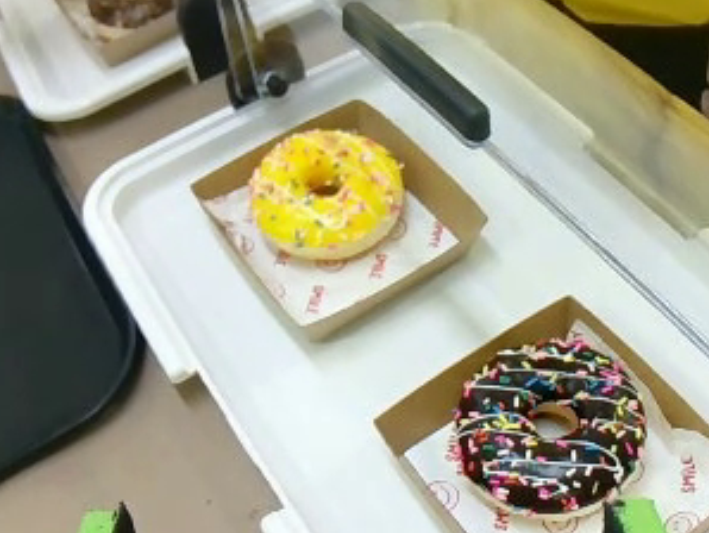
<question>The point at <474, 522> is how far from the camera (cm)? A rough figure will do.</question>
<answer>~40 centimeters</answer>
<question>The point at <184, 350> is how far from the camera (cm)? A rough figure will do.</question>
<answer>~47 centimeters</answer>
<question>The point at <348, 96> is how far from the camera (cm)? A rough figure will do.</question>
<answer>~60 centimeters</answer>
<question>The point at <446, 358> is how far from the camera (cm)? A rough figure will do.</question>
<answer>~47 centimeters</answer>
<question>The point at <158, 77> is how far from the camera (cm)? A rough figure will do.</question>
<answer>~63 centimeters</answer>
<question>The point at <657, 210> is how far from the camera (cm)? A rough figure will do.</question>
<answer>~31 centimeters</answer>
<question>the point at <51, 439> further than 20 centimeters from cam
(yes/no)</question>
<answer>yes</answer>
